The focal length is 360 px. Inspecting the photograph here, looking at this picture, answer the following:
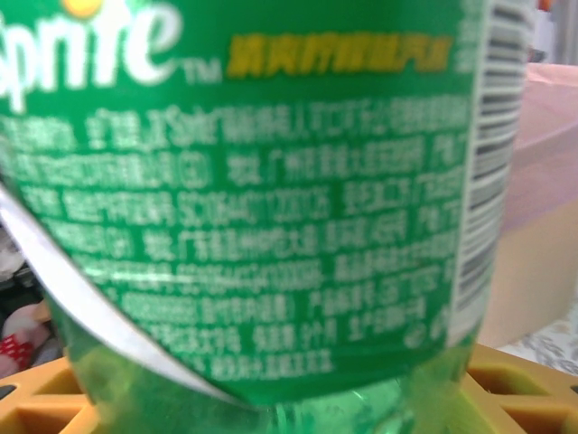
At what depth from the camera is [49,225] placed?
0.172 ft

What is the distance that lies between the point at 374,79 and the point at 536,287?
47.4 cm

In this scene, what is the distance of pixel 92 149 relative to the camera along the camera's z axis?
4.8 centimetres

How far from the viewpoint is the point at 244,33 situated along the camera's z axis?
0.043 metres

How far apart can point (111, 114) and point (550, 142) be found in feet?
1.185

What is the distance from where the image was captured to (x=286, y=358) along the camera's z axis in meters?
0.053

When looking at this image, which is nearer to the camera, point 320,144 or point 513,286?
point 320,144

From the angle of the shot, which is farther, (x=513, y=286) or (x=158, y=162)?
(x=513, y=286)

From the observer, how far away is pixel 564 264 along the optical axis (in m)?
0.409

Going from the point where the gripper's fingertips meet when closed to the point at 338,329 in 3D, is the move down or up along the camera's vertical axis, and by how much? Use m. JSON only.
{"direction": "up", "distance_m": 0.017}

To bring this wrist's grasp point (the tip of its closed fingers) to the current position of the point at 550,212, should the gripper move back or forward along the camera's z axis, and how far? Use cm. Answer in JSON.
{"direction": "forward", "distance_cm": 25.9}

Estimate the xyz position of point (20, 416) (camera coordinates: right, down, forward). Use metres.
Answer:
(-0.044, 0.033, 0.058)

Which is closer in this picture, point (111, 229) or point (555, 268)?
point (111, 229)

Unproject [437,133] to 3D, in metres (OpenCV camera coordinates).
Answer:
(0.021, -0.012, 0.049)

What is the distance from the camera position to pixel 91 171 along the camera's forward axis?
48mm

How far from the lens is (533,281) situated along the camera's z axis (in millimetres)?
409

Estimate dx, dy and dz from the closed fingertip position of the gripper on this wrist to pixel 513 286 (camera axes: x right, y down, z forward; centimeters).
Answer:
(25.7, 4.7, 31.4)

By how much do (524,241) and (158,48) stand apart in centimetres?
42.1

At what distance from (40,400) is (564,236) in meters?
0.467

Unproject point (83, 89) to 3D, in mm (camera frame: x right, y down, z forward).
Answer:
(-27, -17, 46)

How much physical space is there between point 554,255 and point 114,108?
1.559ft

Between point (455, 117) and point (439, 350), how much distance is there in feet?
0.127

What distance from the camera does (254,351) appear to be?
5.2cm

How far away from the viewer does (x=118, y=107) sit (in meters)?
0.046

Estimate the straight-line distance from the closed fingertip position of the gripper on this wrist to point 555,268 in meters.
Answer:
0.442
